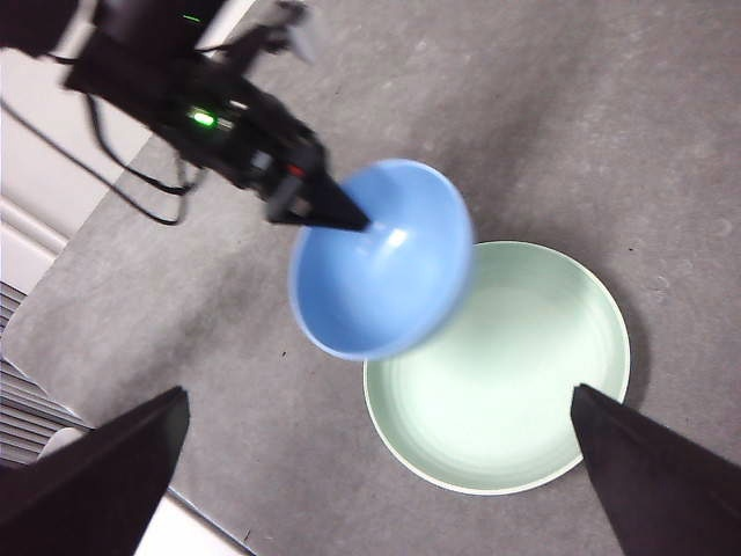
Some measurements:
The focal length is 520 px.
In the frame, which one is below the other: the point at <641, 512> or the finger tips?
the point at <641, 512>

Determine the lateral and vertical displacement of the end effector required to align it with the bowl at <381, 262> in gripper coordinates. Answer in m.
right 0.001m, down 0.064m

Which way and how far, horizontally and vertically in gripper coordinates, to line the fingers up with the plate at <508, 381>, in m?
right 0.097m, down 0.145m

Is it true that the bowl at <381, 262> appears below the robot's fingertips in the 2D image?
no

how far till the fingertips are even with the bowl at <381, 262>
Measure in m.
0.277m

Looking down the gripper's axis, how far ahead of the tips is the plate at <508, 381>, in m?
0.235m

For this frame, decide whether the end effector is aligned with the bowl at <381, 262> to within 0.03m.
no

